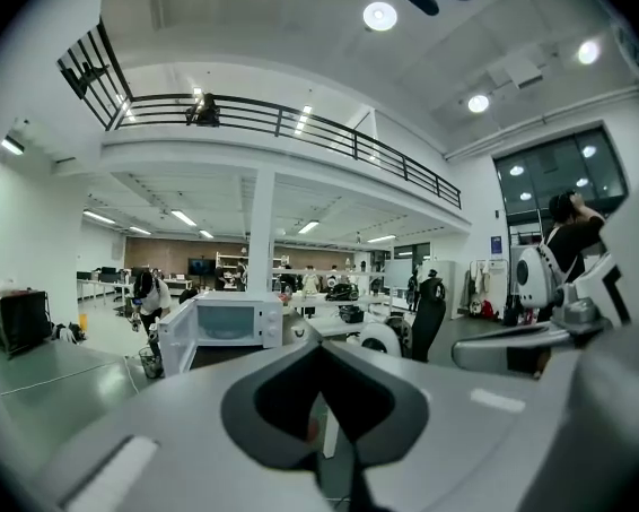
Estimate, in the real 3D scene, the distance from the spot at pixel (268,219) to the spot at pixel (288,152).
about 89 centimeters
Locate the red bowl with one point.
red bowl not visible
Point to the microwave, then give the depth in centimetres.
(229,321), 77 centimeters
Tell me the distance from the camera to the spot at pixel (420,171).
about 339 centimeters
